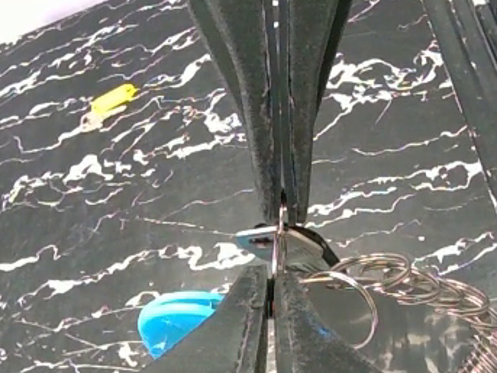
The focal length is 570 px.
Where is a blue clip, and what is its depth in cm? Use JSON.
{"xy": [170, 317], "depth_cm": 17.5}
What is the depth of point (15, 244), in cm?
53.5
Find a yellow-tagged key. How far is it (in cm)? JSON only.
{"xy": [122, 93], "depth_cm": 59.0}
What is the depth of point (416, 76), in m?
0.471
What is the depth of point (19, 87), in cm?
66.6
